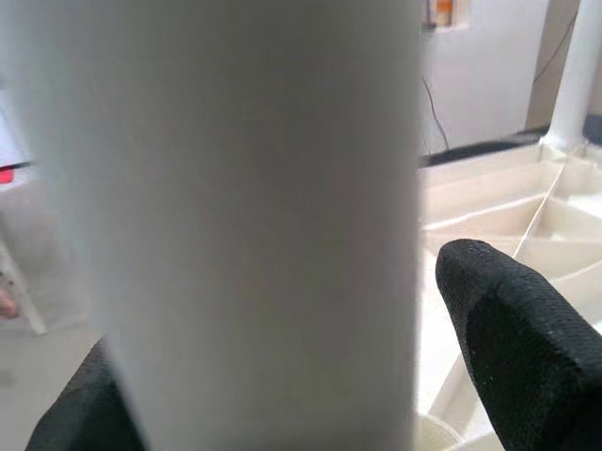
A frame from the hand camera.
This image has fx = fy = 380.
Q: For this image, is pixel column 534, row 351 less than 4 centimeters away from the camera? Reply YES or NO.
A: NO
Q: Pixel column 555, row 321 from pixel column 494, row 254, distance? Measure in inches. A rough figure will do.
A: 1
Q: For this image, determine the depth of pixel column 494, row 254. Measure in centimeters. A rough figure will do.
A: 8
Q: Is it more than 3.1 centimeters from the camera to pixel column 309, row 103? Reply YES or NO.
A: YES
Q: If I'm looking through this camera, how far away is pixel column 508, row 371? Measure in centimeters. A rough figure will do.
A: 7
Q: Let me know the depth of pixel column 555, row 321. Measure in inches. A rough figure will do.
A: 2
